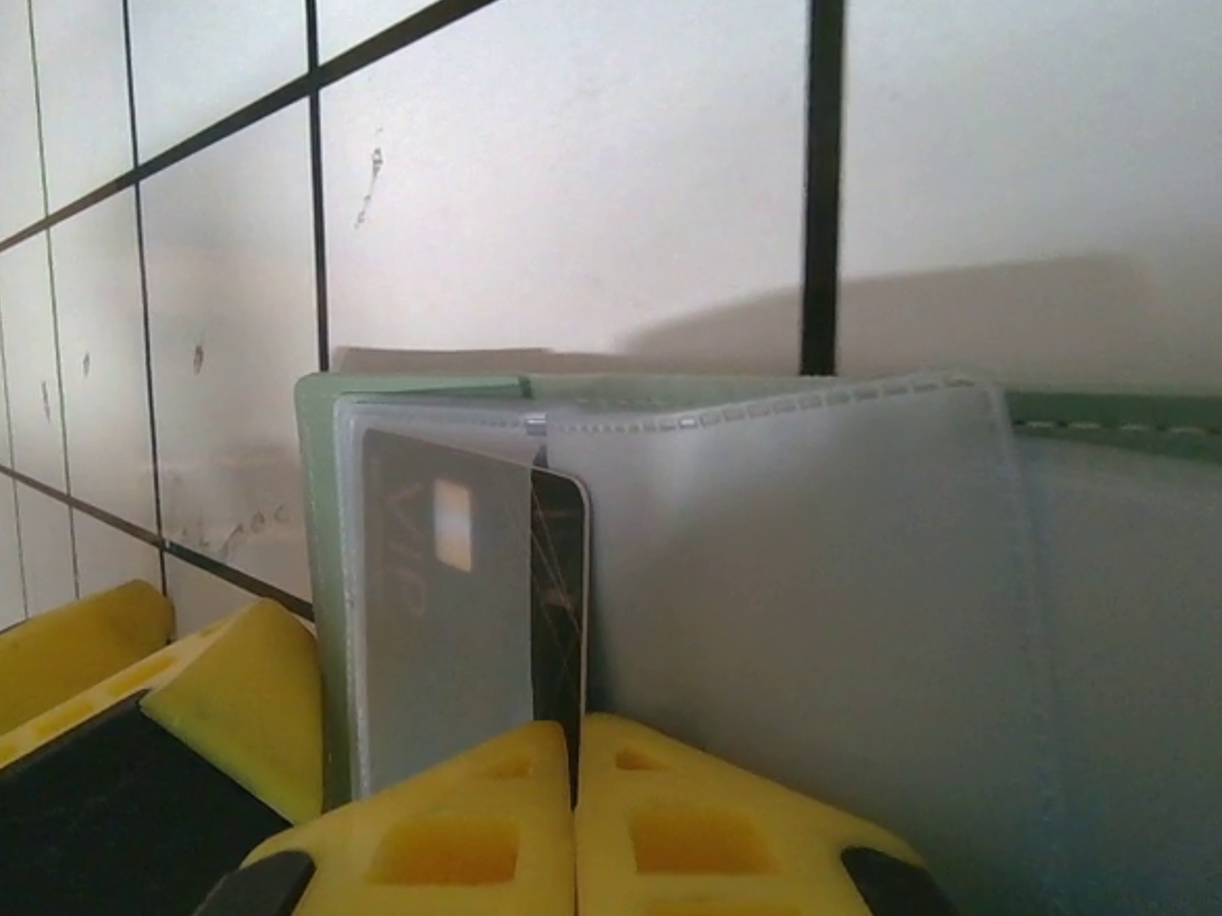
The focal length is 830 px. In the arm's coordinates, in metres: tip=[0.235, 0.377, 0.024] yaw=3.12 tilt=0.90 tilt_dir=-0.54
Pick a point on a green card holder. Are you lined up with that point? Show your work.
Green card holder: at (806, 581)
Going straight down, the gripper lands at: (646, 736)
Offset right in the image: about 0.022 m
Offset up in the image: about 0.023 m
Image right, in the arm's axes = (cos(yaw), sin(yaw)) = (cos(3.12), sin(3.12)) = (-1.000, 0.022)
Image up, in the arm's axes = (-sin(yaw), cos(yaw)) = (-0.022, -1.000)
Move = offset right * image right + offset up * image up = 0.022 * (-1.000, 0.022) + 0.023 * (-0.022, -1.000) = (-0.023, -0.023) m
Goal = tip + move = (0.235, 0.377) + (-0.023, -0.023) = (0.212, 0.354) m
Distance to move = sqrt((-0.023)^2 + (-0.023)^2) = 0.033 m
Lined up (within 0.02 m)? 0.033 >= 0.02, so no
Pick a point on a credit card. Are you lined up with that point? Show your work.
Credit card: at (561, 602)
Going straight down, the gripper lands at: (646, 736)
Offset right in the image: about -0.011 m
Offset up in the image: about 0.016 m
Image right, in the arm's axes = (cos(yaw), sin(yaw)) = (cos(3.12), sin(3.12)) = (-1.000, 0.022)
Image up, in the arm's axes = (-sin(yaw), cos(yaw)) = (-0.022, -1.000)
Move = offset right * image right + offset up * image up = -0.011 * (-1.000, 0.022) + 0.016 * (-0.022, -1.000) = (0.011, -0.016) m
Goal = tip + move = (0.235, 0.377) + (0.011, -0.016) = (0.246, 0.361) m
Distance to move = sqrt(0.011^2 + (-0.016)^2) = 0.019 m
Lined up (within 0.02 m)? 0.019 < 0.02, so yes
